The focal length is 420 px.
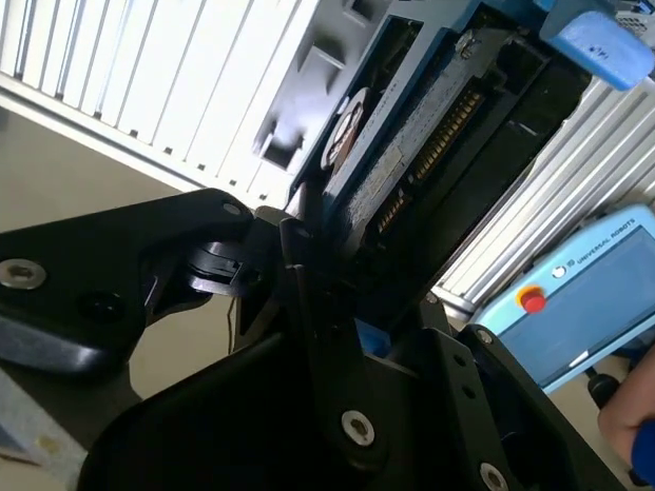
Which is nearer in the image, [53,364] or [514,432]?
[53,364]

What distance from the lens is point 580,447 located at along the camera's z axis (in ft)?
0.293

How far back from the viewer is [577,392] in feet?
6.060

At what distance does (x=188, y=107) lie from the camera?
1.495ft

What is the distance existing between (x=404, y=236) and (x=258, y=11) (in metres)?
0.382

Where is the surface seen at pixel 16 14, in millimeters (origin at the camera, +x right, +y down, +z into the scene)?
(-304, -226, 405)

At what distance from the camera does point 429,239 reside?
11.0 cm

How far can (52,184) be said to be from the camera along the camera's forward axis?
1.394 meters

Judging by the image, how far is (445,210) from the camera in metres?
0.106

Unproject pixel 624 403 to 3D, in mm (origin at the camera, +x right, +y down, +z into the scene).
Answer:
(575, 305, 796)

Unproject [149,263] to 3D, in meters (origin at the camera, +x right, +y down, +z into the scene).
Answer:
(-0.037, 0.004, 0.087)

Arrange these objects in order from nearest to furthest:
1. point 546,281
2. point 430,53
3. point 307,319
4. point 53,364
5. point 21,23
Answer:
point 53,364 < point 307,319 < point 430,53 < point 21,23 < point 546,281

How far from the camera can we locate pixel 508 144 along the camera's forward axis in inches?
3.80

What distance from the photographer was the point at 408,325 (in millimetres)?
120

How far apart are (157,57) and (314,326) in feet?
1.439

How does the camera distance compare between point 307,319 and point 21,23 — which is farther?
point 21,23

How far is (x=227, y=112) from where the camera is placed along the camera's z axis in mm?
458

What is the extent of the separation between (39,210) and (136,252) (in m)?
1.684

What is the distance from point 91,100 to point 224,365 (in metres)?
0.480

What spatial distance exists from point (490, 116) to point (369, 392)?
68mm

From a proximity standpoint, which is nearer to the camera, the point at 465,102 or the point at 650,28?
the point at 465,102

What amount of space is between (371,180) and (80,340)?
0.284 feet

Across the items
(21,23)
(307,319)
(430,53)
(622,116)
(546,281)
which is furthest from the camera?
(546,281)
